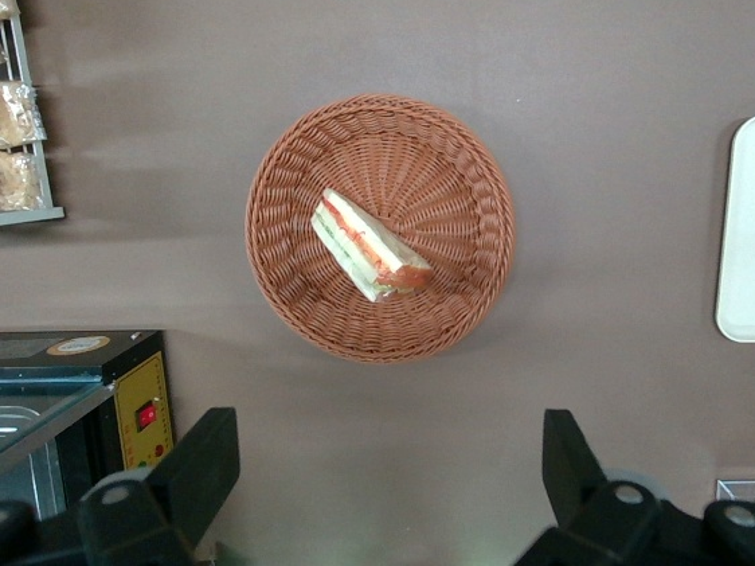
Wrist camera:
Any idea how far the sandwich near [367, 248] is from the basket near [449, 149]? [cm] 14.5 centimeters
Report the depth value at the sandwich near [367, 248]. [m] It's roughly 0.522 meters from the lens.
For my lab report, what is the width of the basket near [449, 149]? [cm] Close to 29.0 centimeters.
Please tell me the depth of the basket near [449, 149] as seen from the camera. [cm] 57.3 centimeters, roughly.
